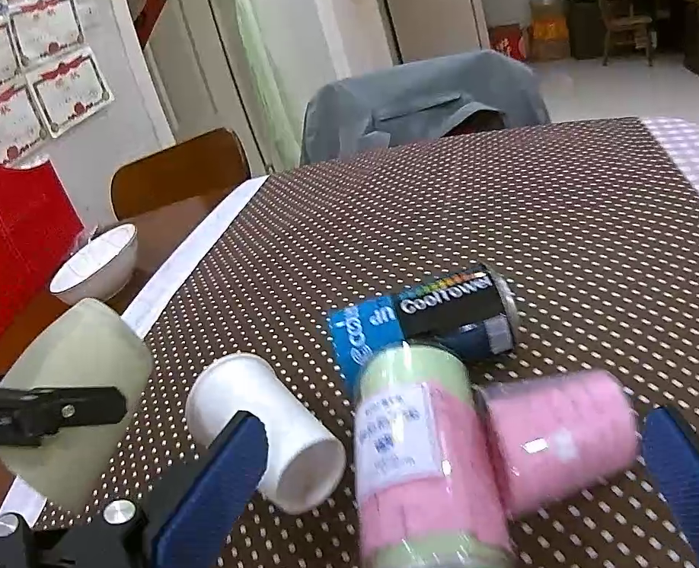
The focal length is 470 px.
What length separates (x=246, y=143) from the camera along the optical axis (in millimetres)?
2397

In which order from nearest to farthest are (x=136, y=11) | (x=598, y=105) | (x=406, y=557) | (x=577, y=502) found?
(x=406, y=557)
(x=577, y=502)
(x=136, y=11)
(x=598, y=105)

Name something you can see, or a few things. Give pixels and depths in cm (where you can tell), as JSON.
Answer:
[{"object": "pink roll", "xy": [559, 442], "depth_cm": 18.5}, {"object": "blue-black can", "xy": [429, 319], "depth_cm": 27.5}, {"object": "red bag", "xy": [2, 244]}, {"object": "white paper cup", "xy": [271, 427]}, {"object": "pink-green wrapped roll", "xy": [429, 480], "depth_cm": 18.2}]

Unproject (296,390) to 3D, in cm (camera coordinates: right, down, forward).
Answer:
(-4.2, 8.0, 35.0)

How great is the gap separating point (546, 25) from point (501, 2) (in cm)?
54.8

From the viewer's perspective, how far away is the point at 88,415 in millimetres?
199

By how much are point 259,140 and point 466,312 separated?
2344 millimetres

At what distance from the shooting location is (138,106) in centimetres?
141.2

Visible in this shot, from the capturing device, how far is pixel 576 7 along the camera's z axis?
3.455m

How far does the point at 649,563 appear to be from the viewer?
159 millimetres

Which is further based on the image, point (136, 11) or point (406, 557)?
point (136, 11)

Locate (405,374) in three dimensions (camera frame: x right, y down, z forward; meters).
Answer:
(0.028, 0.046, 0.236)

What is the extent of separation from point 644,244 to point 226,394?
13.55 inches

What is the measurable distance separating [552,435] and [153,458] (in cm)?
30.2

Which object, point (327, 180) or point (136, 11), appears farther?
point (136, 11)

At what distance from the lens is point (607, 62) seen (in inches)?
134.03

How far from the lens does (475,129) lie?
84.1cm

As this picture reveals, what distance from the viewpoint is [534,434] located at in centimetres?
18.9
